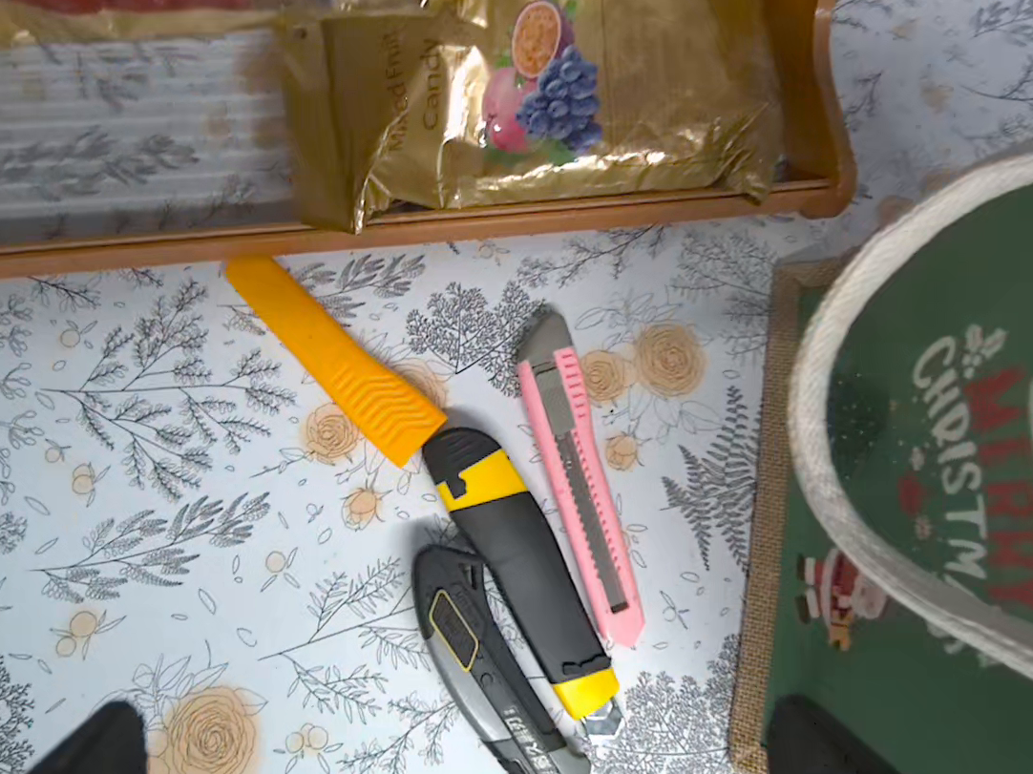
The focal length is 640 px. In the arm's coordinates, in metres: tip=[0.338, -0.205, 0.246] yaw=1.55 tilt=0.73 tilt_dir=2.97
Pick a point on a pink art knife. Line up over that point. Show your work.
Pink art knife: pixel (556, 399)
Going straight down, the gripper lands at: (387, 595)
Gap right in the image ~ 0.084 m
Gap up in the image ~ 0.091 m
Image right, in the arm's axes = (cos(yaw), sin(yaw)) = (cos(1.55), sin(1.55)) = (0.021, 1.000)
Image up, in the arm's axes = (-sin(yaw), cos(yaw)) = (-1.000, 0.021)
Move = gap right * image right + gap up * image up = 0.084 * (0.021, 1.000) + 0.091 * (-1.000, 0.021) = (-0.089, 0.086) m
New position = tip + move = (0.338, -0.205) + (-0.089, 0.086) = (0.249, -0.119) m
Distance to move = sqrt((-0.089)**2 + 0.086**2) = 0.124 m
Lined up already (within 0.02 m)? 0.124 >= 0.02, so no
